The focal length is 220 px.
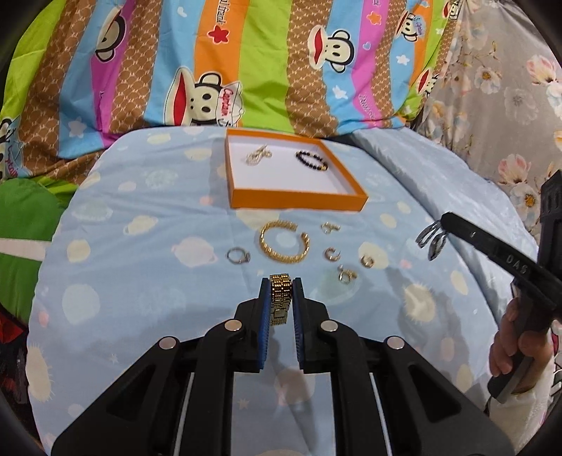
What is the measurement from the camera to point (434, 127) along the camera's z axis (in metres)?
0.963

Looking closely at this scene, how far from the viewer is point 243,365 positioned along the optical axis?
0.062 metres

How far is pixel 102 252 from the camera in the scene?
0.175 m

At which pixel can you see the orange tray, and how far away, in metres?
(298, 202), 0.288 metres

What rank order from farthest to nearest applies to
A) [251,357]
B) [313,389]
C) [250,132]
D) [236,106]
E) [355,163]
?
[236,106], [355,163], [250,132], [313,389], [251,357]

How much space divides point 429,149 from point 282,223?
2.986 feet

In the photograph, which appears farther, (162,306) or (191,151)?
(191,151)

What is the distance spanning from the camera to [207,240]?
22.8 centimetres

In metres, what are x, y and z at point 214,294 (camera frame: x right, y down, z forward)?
(-0.062, 0.062, 0.187)

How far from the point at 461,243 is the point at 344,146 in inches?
15.62

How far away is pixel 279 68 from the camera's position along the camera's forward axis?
20.01 inches

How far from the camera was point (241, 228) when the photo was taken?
0.825 ft

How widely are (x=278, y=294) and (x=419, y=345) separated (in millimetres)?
205

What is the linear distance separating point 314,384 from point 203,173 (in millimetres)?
310

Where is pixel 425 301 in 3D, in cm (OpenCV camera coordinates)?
(19.6, 10.0, 23.4)

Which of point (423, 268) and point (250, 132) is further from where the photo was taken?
point (250, 132)

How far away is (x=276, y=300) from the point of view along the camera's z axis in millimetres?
116

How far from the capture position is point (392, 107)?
0.730m

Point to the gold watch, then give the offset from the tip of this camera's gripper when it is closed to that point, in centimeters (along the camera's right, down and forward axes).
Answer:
[280, 298], offset (0.0, 0.5, -1.4)
